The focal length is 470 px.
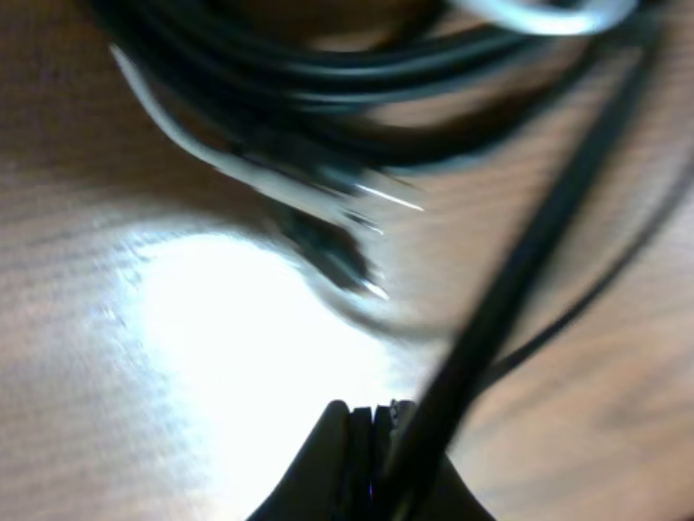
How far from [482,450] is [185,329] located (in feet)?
0.447

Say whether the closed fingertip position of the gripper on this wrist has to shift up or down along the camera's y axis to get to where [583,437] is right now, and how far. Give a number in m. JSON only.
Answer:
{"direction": "down", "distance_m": 0.050}

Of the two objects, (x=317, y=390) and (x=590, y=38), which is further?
(x=317, y=390)

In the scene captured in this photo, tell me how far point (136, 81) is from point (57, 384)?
7.9cm

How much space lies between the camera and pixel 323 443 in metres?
0.074

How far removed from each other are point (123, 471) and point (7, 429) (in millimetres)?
34

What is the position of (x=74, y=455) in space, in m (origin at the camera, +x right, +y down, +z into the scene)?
(-0.076, 0.054, 0.134)

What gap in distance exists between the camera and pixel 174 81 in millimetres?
96

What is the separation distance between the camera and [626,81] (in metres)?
0.130

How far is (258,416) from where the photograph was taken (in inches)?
5.81

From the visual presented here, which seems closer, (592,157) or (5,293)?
(5,293)

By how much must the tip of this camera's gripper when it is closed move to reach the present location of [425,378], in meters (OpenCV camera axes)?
(0.023, 0.007, 0.068)

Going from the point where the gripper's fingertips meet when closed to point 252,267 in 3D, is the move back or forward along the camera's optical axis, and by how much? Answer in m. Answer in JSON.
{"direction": "forward", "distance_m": 0.028}

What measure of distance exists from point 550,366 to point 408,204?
0.102m

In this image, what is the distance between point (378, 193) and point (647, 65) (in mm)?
87

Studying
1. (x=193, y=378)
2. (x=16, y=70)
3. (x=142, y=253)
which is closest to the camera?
(x=16, y=70)

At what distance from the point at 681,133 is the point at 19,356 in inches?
7.87

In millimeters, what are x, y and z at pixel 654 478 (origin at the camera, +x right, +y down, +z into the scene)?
(181, 128, 264)

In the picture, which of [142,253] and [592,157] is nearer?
[142,253]

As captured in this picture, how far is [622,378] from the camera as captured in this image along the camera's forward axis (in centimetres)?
20.3

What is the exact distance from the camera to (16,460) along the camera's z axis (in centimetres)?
13.0

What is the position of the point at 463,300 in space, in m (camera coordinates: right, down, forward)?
(0.038, 0.013, 0.151)

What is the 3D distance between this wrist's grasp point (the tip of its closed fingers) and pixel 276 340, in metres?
0.049

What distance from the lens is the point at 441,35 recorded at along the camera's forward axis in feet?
0.351

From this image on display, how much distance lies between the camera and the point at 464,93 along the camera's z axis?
0.116m

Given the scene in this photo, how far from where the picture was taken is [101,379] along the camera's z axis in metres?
0.126

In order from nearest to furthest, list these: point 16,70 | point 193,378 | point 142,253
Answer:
point 16,70
point 142,253
point 193,378
